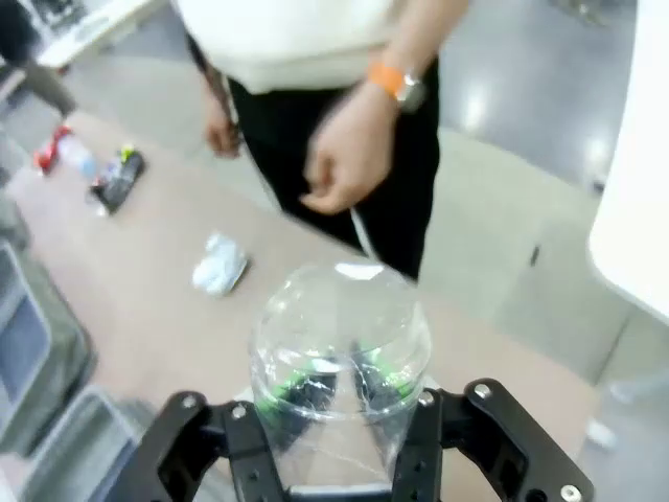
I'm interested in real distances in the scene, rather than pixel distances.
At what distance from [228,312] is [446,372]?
9.20 inches

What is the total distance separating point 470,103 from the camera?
168.0 centimetres

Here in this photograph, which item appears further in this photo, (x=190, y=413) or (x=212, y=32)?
(x=212, y=32)

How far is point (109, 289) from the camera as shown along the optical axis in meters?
0.46

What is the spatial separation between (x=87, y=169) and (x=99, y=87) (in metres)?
3.21

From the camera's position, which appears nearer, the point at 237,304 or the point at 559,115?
the point at 237,304

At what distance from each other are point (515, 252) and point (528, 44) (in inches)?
61.15

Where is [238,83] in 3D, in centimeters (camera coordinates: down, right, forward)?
(-25.7, -13.5, 50.4)

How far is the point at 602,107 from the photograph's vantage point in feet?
4.98

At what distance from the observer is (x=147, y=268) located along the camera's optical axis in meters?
0.46

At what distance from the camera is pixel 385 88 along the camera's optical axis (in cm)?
35.2

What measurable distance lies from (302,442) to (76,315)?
49.9cm

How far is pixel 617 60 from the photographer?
169.1 cm

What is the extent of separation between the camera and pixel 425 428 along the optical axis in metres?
0.10

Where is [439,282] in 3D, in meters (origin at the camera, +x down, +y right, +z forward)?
(0.076, 0.366, 1.268)

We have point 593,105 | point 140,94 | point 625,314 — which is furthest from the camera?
point 140,94

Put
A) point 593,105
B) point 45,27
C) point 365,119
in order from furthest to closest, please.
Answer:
point 45,27, point 593,105, point 365,119

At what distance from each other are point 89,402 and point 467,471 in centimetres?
36.7

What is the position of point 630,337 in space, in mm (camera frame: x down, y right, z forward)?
(263, 1025, 1007)

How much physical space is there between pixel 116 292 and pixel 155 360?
0.13 m

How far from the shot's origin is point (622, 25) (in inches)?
74.33

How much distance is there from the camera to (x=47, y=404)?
1.157 feet

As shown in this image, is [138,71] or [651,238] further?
[138,71]
